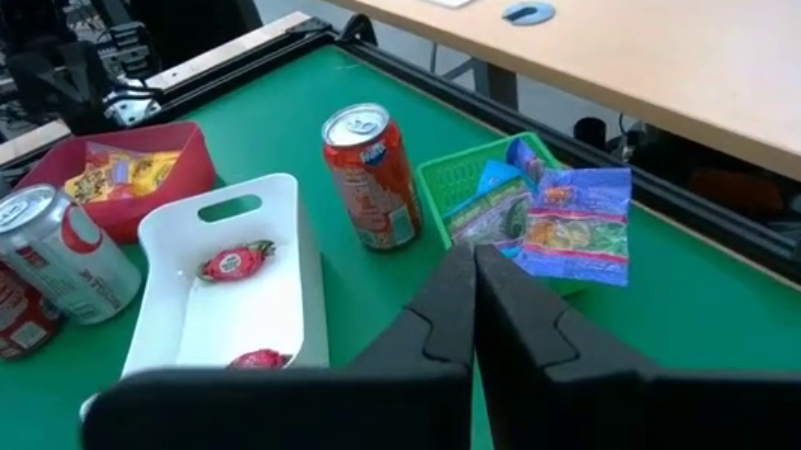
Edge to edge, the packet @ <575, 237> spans 6.7cm.
